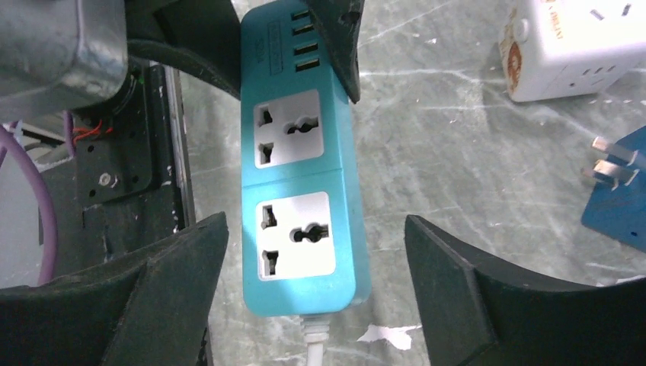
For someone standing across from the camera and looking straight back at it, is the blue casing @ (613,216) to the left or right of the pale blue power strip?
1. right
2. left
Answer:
2
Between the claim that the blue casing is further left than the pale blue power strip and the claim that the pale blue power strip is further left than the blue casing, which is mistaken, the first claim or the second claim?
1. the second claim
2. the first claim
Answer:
2
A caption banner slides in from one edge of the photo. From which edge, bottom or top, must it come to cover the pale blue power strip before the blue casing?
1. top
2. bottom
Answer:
1
